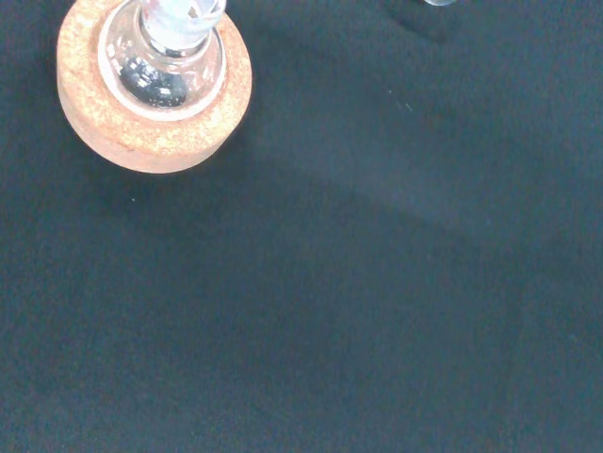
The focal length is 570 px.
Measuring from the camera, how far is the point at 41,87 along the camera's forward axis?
251mm

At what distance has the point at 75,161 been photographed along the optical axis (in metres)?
0.251

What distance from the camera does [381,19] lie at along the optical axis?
327 mm

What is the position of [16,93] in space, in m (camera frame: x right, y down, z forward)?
(-0.122, -0.057, 0.246)

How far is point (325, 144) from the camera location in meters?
0.301

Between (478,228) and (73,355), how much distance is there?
0.222 meters

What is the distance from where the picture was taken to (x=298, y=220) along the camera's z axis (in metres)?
0.288

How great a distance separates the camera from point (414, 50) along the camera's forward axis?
33.3 centimetres

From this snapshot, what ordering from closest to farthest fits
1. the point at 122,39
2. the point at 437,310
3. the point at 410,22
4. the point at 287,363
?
the point at 122,39, the point at 287,363, the point at 437,310, the point at 410,22

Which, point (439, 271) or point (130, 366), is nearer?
point (130, 366)

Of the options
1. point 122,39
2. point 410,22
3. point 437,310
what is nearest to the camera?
point 122,39

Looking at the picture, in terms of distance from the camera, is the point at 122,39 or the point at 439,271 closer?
the point at 122,39

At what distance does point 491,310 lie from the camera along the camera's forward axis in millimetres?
327

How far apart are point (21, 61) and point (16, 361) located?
12.6cm

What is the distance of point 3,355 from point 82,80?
0.113 meters

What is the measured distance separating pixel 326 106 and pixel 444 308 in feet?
0.415

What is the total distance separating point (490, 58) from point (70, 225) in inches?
10.26

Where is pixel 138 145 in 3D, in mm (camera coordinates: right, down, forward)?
(-67, -33, 236)

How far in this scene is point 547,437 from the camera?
0.329m

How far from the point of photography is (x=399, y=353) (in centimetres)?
29.9

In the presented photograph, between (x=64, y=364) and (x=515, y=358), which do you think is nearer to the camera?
(x=64, y=364)

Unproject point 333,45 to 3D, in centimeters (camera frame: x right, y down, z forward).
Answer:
(1.6, -9.8, 31.2)

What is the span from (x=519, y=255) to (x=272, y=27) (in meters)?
0.191
